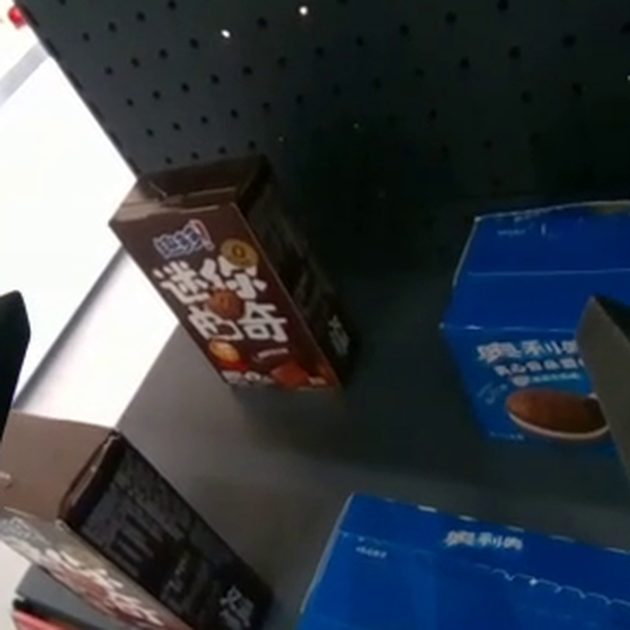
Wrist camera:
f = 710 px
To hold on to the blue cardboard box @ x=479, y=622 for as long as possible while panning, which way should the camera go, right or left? Right.
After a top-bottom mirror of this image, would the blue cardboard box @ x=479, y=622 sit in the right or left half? Right.
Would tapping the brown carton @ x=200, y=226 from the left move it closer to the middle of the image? Yes.
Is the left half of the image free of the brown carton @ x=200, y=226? No.
